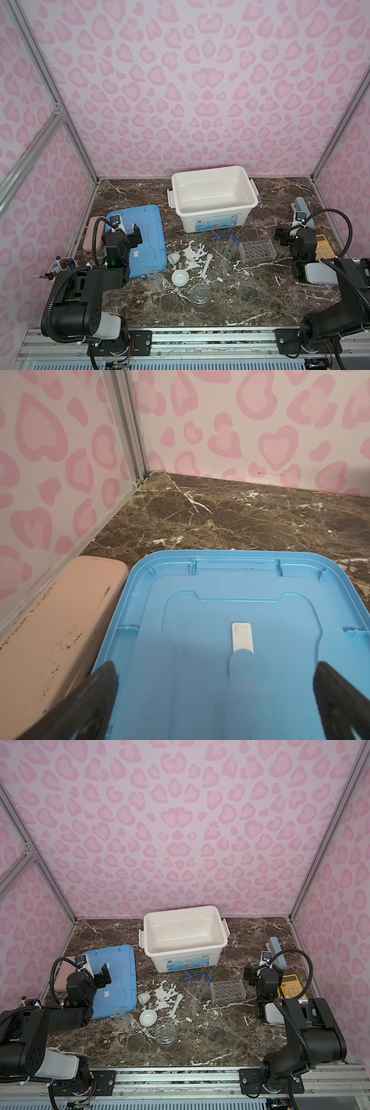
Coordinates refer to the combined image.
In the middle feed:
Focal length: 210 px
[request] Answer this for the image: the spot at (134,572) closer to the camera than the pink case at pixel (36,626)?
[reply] No
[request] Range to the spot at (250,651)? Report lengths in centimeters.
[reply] 18.2 centimeters
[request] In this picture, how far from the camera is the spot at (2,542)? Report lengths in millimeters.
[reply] 284 millimeters
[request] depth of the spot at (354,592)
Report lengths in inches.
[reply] 7.7 inches
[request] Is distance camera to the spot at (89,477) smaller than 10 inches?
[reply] No
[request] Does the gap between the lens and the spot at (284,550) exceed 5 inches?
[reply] Yes
